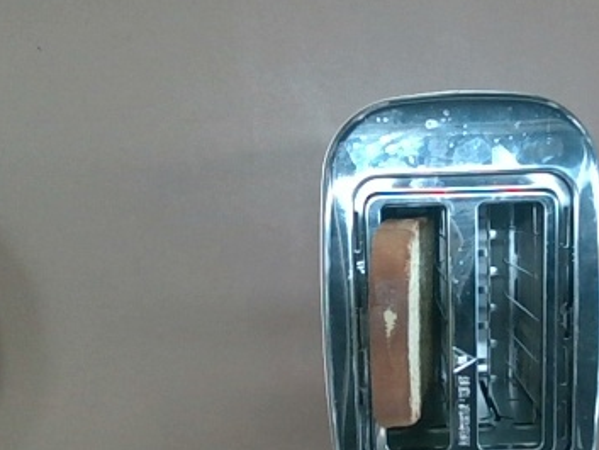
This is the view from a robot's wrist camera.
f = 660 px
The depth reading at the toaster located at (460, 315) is 350 millimeters.
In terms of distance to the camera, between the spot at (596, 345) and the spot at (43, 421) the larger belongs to the spot at (43, 421).
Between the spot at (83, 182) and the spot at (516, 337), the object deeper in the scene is the spot at (83, 182).
